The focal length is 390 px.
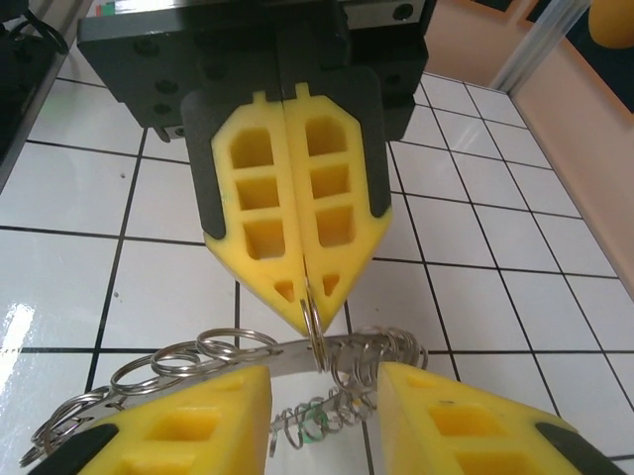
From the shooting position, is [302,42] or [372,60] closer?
[302,42]

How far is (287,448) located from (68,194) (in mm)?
282

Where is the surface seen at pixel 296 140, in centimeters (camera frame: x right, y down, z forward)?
(-0.5, -2.6, 10.0)

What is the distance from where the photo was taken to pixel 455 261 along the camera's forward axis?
17.30 inches

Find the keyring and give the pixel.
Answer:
[282, 359]

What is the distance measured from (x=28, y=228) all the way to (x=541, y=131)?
777 millimetres

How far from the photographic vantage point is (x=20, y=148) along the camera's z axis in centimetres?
35.4

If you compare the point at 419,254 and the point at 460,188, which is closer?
the point at 419,254

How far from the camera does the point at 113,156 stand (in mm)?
380

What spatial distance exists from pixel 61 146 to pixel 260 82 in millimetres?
354

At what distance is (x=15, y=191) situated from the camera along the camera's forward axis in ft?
1.079

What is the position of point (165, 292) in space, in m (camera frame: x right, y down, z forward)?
(-0.123, 0.041, 0.319)

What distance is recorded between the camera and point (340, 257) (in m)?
0.103

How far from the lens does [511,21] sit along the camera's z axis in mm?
688

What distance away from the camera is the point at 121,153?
386 millimetres

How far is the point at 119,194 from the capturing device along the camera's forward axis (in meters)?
0.358

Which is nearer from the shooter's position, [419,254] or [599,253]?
[419,254]
